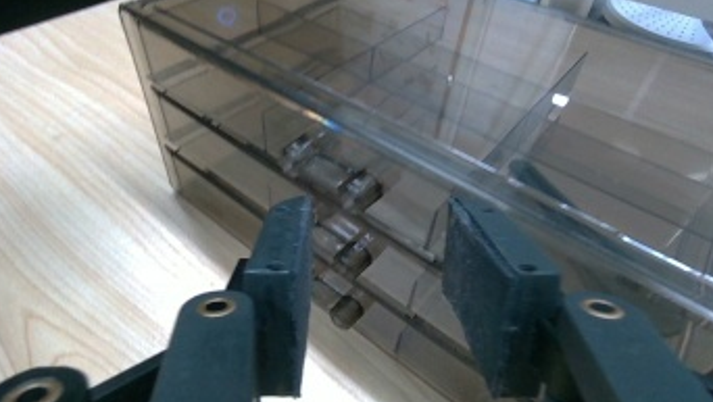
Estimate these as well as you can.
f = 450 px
Let me know whether pixel <530, 325> is farther from the camera than 6 inches. True or false?
Answer:
False
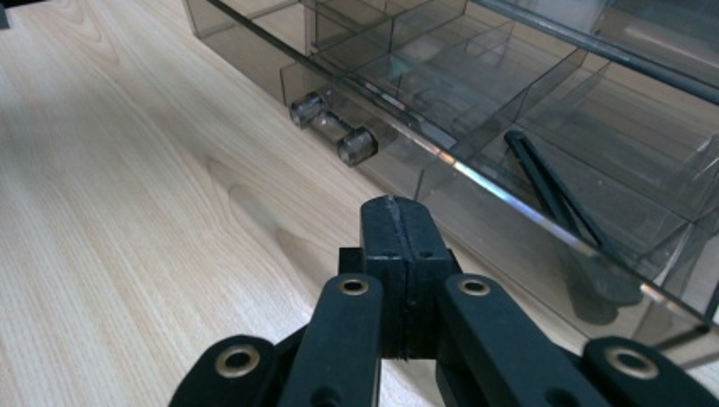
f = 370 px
Let me know whether pixel <134, 243> is farther from the camera than 4.1 inches. True or false?
Answer:
True
